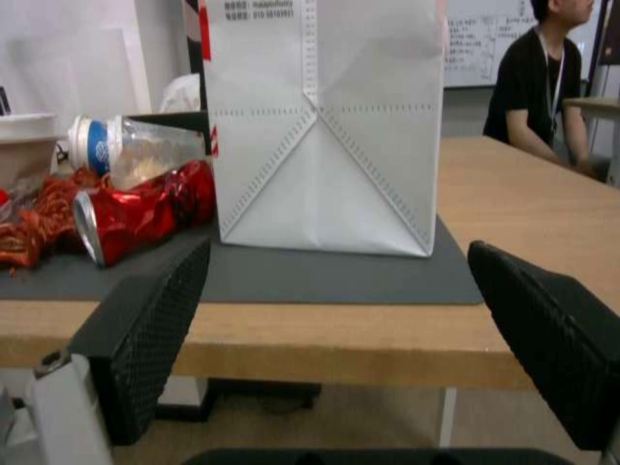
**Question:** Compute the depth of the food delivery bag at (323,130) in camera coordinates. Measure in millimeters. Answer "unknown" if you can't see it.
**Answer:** 261

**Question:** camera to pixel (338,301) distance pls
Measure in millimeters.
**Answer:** 207

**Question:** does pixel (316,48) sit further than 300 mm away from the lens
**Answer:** no

